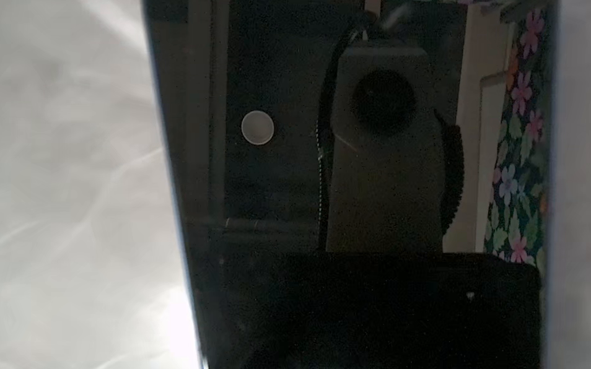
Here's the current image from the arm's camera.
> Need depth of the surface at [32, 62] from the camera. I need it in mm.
Its depth is about 119 mm.
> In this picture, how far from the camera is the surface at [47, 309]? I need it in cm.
The surface at [47, 309] sits about 13.9 cm away.
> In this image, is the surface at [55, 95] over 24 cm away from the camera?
no
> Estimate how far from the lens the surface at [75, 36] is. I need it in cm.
11.3 cm.
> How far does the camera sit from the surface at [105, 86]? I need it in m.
Around 0.114 m.
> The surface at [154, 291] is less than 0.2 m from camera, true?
yes
